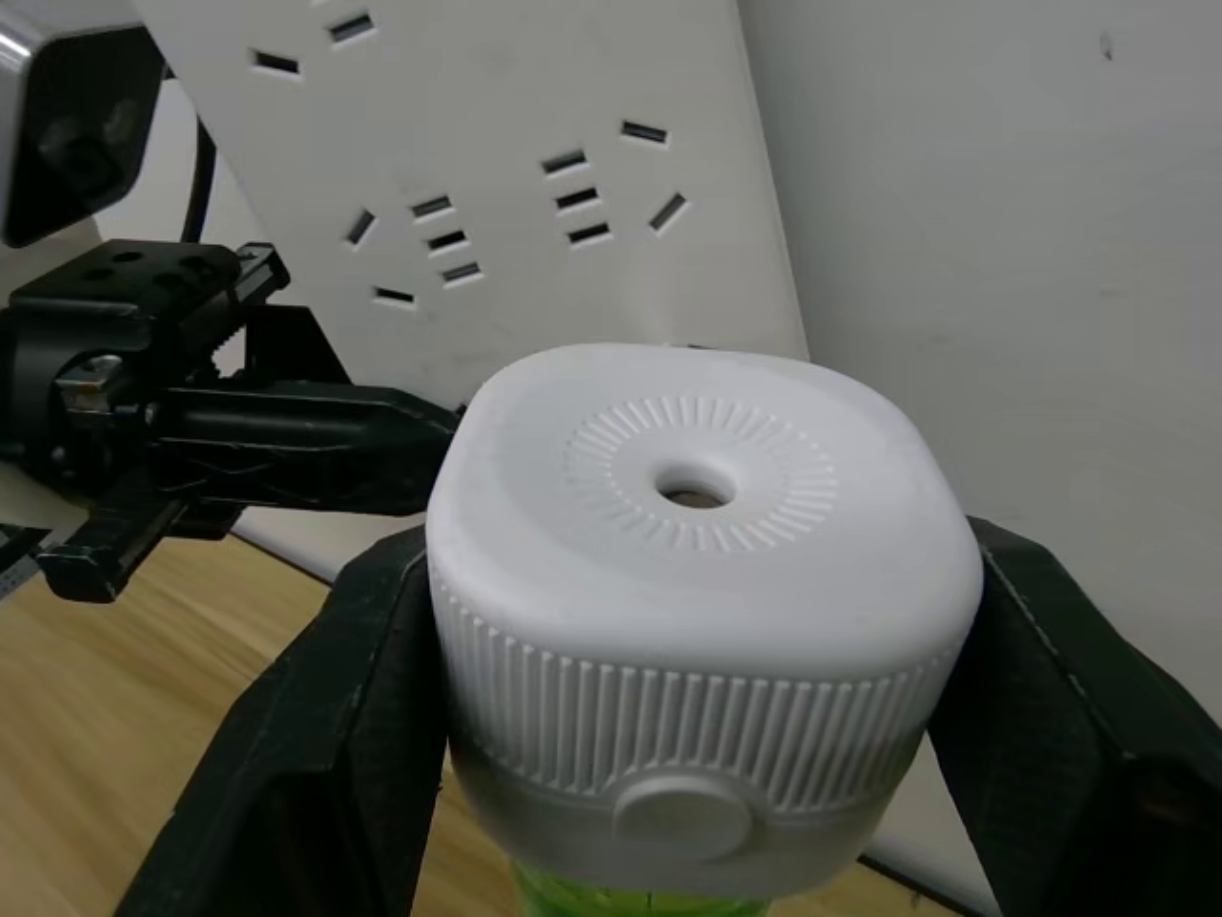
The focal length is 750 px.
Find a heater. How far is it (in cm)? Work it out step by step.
Pixel: (699, 591)
Edge pixels: (432, 598), (958, 649)
Span in the image = √((958 - 432)² + (649 - 598)²) = 528 px
Real span ≈ 5.0 cm
Distance = focal length × real span / span in the image = 750 × 5.0 / 528 = 7.1 cm
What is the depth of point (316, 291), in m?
0.133
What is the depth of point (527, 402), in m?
0.091
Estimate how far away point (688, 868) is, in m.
0.077
